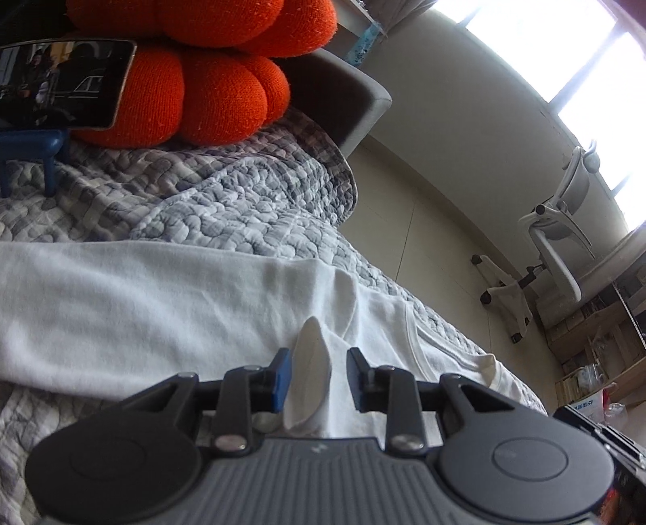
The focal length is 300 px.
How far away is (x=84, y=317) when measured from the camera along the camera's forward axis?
139 millimetres

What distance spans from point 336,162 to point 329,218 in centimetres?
9.8

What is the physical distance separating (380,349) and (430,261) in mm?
1245

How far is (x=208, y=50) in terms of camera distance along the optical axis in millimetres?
249

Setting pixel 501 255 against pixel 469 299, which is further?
pixel 501 255

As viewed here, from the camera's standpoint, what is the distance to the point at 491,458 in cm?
5.0

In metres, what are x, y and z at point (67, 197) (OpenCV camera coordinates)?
(-0.208, -0.072, 0.178)

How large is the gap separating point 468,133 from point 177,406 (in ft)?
6.78

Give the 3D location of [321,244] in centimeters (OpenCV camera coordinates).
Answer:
(0.3, -3.7, 28.2)

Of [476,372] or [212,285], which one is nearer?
[212,285]

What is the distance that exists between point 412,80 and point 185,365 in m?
2.00

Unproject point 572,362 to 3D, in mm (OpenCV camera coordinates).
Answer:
(1975, 602, 1662)

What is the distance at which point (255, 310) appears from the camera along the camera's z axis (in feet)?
0.65

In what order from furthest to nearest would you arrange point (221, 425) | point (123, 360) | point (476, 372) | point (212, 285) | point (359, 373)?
point (476, 372)
point (212, 285)
point (123, 360)
point (359, 373)
point (221, 425)

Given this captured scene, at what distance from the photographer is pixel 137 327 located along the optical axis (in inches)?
6.06

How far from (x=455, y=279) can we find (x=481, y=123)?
3.464 ft

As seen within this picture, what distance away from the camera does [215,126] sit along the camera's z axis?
0.874 feet

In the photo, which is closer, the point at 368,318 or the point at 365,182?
the point at 368,318

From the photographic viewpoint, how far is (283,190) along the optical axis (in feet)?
1.15

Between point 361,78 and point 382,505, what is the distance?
527 mm

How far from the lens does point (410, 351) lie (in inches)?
10.16

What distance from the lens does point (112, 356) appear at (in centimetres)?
13.7

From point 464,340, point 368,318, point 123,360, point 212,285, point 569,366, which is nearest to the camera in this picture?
point 123,360
